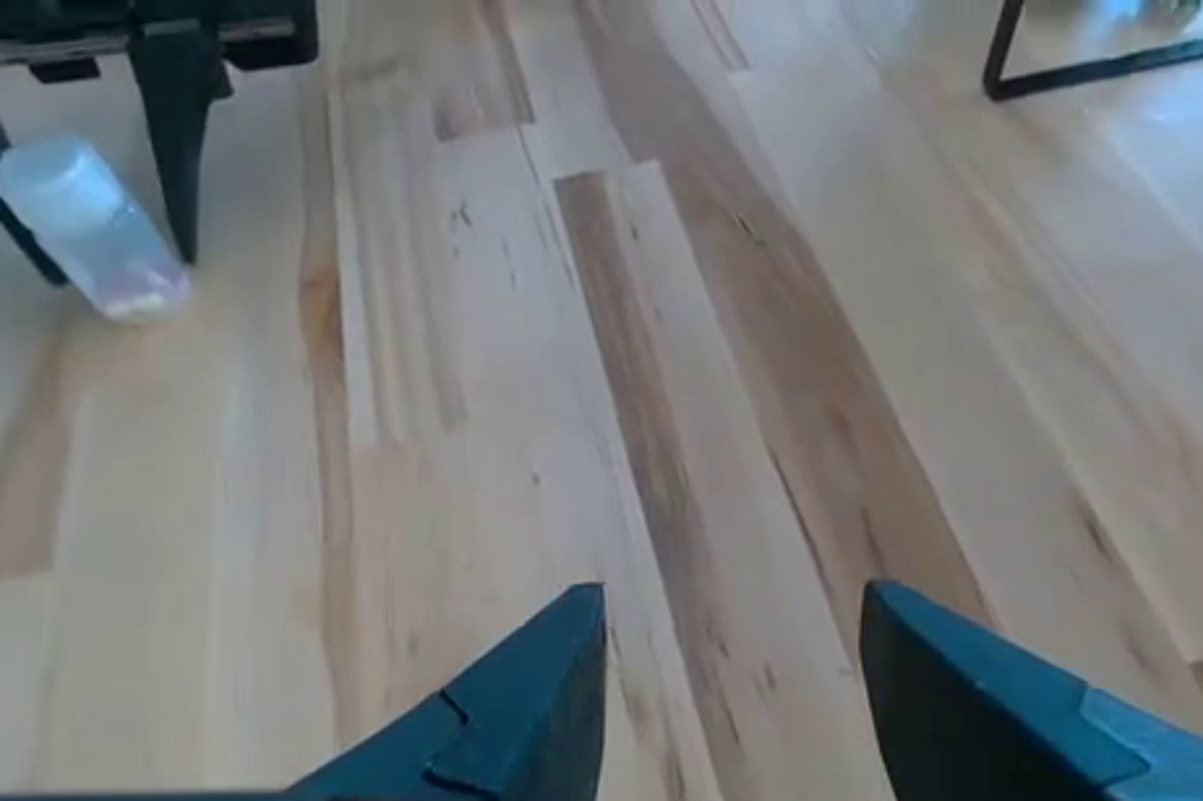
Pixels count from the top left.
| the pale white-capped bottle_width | 0.032 m |
